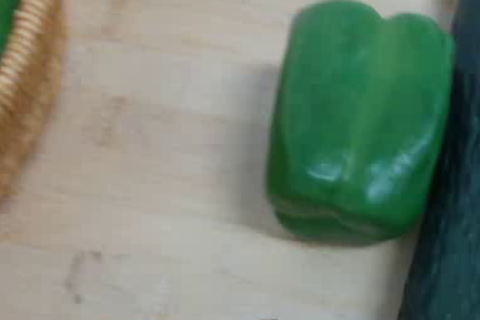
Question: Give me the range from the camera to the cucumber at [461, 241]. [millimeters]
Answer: 261 millimeters

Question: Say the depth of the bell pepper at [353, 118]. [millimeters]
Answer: 255 millimeters

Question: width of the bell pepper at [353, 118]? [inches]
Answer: 2.3 inches

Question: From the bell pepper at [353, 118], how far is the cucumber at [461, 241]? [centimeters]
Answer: 5.7 centimeters

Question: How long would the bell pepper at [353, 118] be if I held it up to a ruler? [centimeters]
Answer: 8.4 centimeters

